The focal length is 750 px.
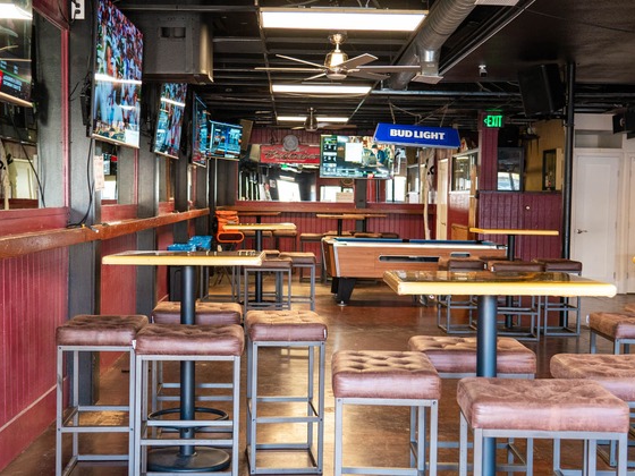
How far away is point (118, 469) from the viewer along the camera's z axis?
12.6 ft

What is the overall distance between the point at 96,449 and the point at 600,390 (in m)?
2.69

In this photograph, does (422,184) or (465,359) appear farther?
(422,184)

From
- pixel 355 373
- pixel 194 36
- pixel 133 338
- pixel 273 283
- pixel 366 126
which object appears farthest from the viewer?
pixel 366 126

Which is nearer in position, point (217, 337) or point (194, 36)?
point (217, 337)

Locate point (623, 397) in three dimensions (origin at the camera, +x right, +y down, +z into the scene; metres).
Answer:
(1.27, 0.66, 3.20)

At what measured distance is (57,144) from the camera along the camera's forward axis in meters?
4.73

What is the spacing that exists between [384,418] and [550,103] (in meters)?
4.76

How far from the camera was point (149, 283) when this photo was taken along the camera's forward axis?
717cm

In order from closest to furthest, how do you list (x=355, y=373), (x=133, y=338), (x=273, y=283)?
1. (x=355, y=373)
2. (x=133, y=338)
3. (x=273, y=283)

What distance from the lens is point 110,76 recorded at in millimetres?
4780

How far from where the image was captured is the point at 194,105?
31.8ft

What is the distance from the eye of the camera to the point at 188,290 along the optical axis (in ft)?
13.2

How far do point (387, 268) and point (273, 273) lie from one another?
4.62 m

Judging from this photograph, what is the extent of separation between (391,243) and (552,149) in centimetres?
543

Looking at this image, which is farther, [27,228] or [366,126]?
[366,126]

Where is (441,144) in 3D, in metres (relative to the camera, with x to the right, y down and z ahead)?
(1.81, -1.36, 11.05)

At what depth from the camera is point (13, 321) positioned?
3942 millimetres

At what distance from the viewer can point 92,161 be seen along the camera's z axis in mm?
4856

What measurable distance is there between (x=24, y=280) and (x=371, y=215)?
10859 mm

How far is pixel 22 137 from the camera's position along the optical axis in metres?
5.89

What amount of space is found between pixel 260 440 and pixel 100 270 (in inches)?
65.7

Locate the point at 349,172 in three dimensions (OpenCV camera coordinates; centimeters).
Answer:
(63, -127, 1468)
